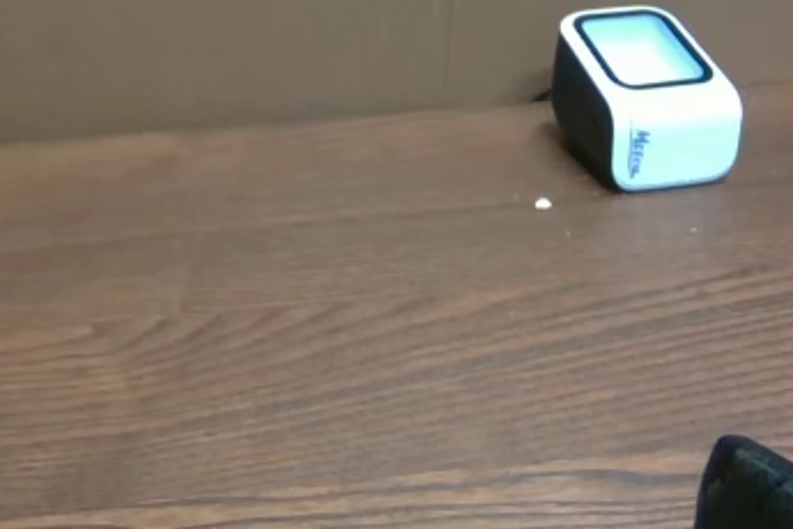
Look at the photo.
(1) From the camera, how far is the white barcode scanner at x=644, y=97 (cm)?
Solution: roughly 47.1 cm
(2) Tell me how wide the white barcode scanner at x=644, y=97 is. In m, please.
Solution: roughly 0.120 m
